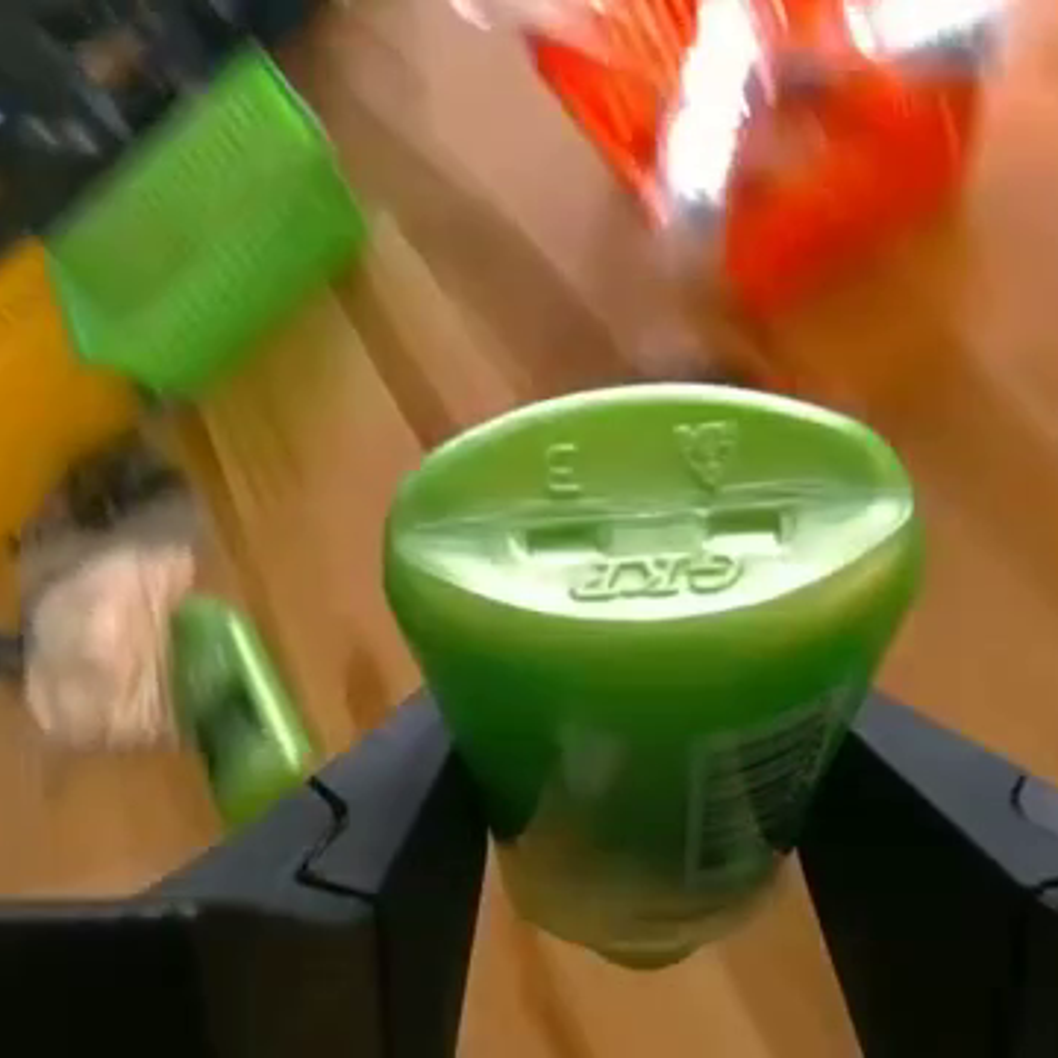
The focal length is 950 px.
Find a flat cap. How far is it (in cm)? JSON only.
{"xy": [653, 530], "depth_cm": 6.8}
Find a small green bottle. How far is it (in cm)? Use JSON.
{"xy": [653, 630], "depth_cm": 6.1}
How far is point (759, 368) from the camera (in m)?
0.331
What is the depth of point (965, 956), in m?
0.065
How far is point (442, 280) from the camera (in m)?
0.425
